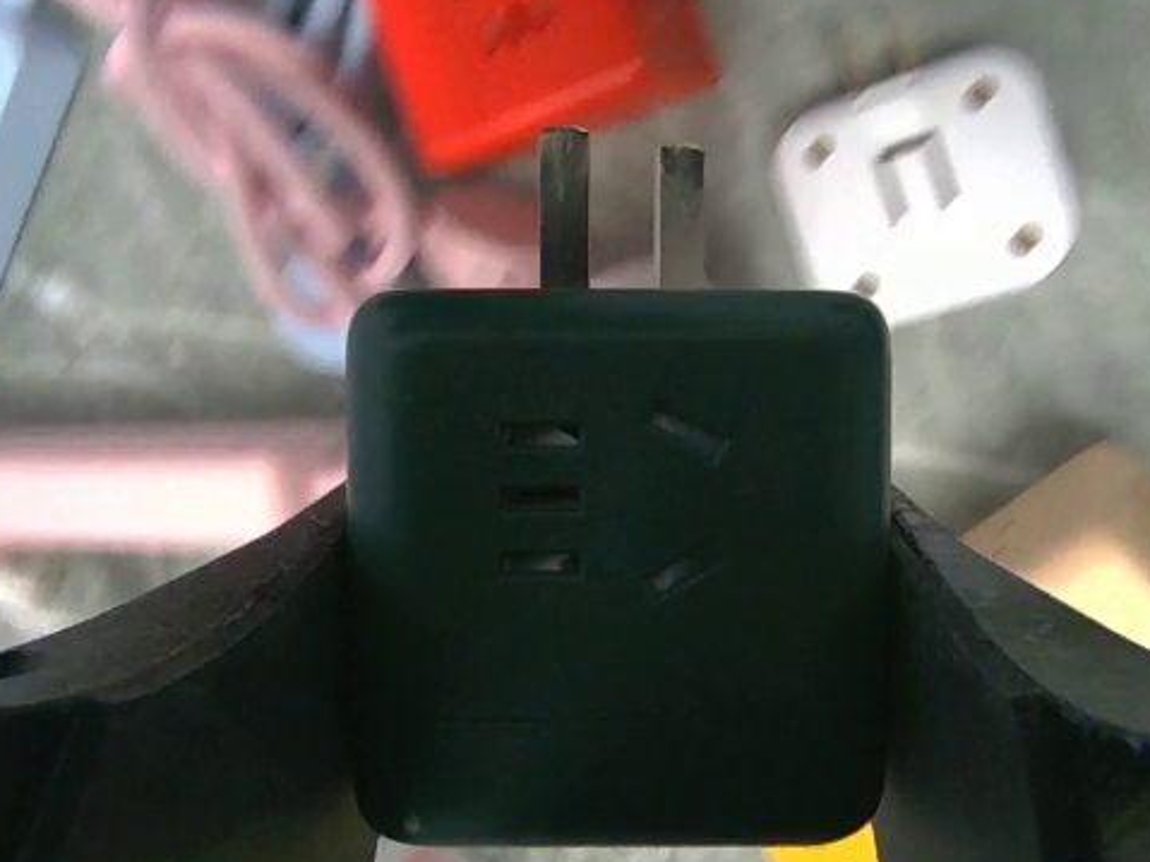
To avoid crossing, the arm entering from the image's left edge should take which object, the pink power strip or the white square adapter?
the pink power strip
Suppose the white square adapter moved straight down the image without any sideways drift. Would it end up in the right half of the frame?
yes
